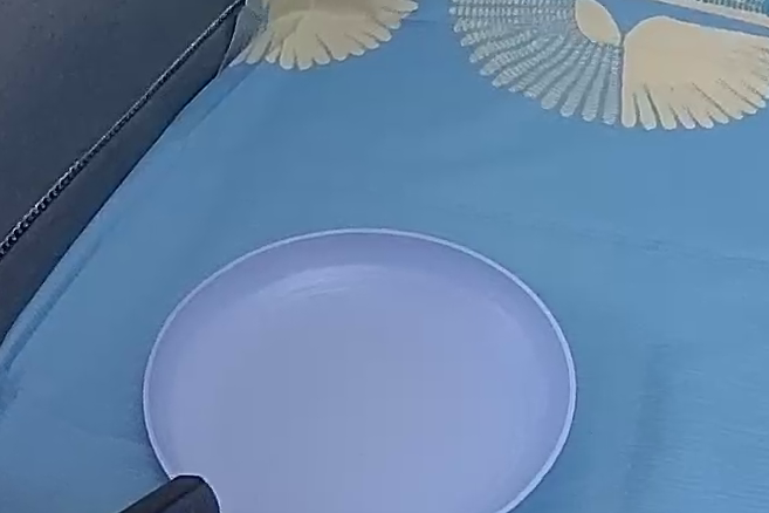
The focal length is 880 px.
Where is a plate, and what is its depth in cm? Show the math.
Pixel: (372, 395)
Edge pixels: (144, 395), (574, 395)
Apparent size = 574 - 144 = 430 px
True size ≈ 19.8 cm
Depth = focal length × true size / apparent size = 880 × 19.8 / 430 = 40.5 cm
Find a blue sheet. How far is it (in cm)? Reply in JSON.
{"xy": [691, 262], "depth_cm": 50.1}
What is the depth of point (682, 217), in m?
0.532
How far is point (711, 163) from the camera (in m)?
0.574
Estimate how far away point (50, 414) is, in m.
0.379
